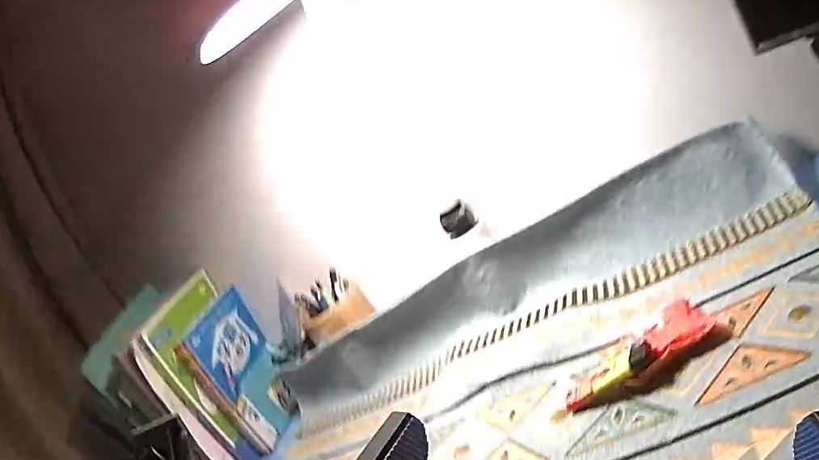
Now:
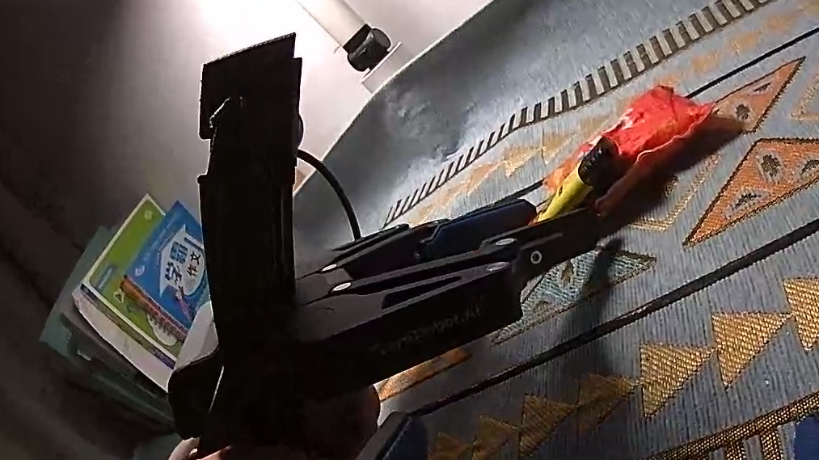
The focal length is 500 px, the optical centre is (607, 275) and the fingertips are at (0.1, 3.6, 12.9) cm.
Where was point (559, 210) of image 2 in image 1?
[613, 379]
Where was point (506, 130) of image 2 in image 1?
[560, 306]
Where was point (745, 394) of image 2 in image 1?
out of view
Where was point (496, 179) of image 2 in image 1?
[558, 344]
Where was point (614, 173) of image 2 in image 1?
[650, 359]
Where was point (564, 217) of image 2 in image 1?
[616, 383]
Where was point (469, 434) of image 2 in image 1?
out of view
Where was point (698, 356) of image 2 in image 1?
out of view
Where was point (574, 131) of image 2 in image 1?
[613, 317]
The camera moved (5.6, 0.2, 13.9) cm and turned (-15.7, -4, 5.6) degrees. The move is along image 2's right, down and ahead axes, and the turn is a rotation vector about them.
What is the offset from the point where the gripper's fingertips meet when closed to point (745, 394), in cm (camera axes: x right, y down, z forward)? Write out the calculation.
In image 1: out of view, so can't triangulate
Depth ≈ 13.8 cm
Right of the camera ≈ 4.0 cm
Down from the camera ≈ 3.4 cm
Offset = (right, down, depth) - fingertips = (4.0, 3.4, 13.8) - (0.1, 3.6, 12.9) = (3.9, -0.2, 0.9) cm
Between the fingers? maybe
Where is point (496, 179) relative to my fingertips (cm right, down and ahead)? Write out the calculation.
In image 1: (558, 344)
Lens distortion: small
Without the rotation = (558, 344) rotated by (15.7, 4, -5.6) degrees = (593, 209)
Parallax in x = 593 - 496 = 97 px
Pixels from centre = 593 - 607 = -14 px
Depth = (focal length · move right - pixels from centre · move ahead) / parallax = (500 · 5.6 - (-14) · 13.9) / 97 = (2800 - (-194.6)) / 97 = 2994.6 / 97 = 30.9 cm
Right of the camera ≈ -7.0 cm
Down from the camera ≈ -6.1 cm
Offset = (right, down, depth) - fingertips = (-7.0, -6.1, 30.9) - (0.1, 3.6, 12.9) = (-7.1, -9.7, 18.0) cm
Between the fingers? no
